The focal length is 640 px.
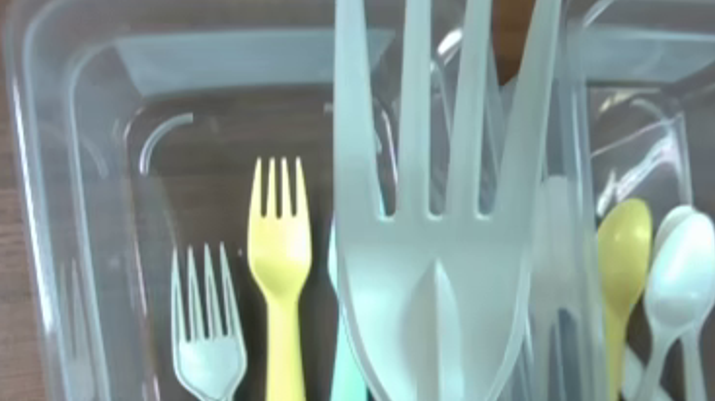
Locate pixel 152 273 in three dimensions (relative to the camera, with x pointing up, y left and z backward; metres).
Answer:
(-0.030, 0.082, -0.268)

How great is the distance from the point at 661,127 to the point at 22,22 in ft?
0.957

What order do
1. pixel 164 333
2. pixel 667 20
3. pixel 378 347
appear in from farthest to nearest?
pixel 164 333
pixel 667 20
pixel 378 347

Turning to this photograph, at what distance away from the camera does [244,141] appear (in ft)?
0.915

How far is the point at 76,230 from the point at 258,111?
8.6 centimetres

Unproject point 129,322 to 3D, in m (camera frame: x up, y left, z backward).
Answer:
(-0.049, 0.090, -0.264)

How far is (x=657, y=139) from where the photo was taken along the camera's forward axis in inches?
12.38

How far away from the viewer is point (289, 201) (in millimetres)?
271

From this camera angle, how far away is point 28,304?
0.260 meters

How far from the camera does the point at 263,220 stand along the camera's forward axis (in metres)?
0.267

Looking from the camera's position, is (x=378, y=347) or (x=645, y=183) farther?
(x=645, y=183)

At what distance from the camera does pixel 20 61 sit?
26.8 cm

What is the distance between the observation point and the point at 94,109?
27.1 cm

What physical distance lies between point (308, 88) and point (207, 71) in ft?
0.138

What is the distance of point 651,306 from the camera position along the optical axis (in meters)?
0.291

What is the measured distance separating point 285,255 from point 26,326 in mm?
101

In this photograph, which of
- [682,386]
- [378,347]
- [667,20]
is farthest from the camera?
[682,386]

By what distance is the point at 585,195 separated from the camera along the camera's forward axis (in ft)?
0.939

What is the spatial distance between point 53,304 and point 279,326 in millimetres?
86

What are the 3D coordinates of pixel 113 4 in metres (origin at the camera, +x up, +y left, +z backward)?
(0.078, 0.097, -0.276)

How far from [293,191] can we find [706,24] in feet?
0.586

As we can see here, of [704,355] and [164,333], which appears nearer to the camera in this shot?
[164,333]

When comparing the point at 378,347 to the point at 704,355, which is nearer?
the point at 378,347
